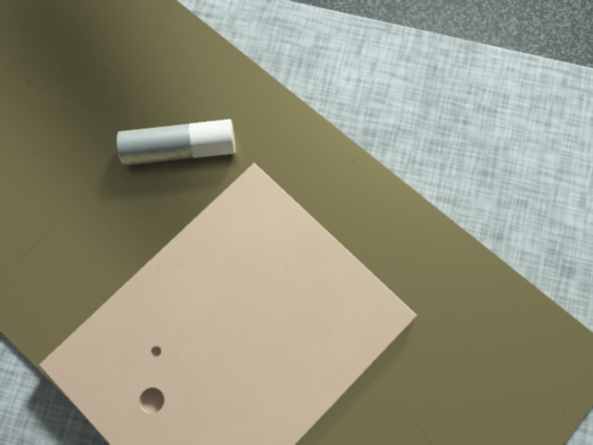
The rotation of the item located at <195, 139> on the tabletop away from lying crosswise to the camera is 6°.
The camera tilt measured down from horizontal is 74°.
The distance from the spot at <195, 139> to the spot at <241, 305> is 4.1 in.
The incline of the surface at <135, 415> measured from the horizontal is 0°.
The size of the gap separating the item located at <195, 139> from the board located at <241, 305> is 0.6 in.
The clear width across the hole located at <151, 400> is 0.6 in.
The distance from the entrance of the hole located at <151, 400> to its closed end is 0.3 in.
